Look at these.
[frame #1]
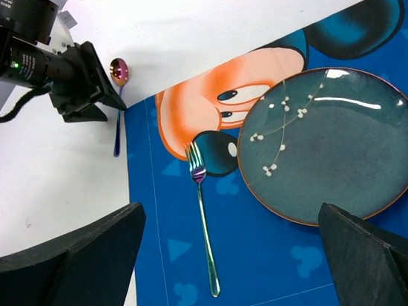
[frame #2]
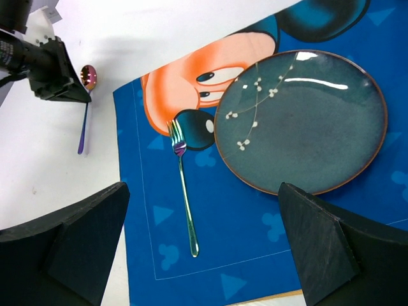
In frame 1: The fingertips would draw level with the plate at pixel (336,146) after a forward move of 6.9 in.
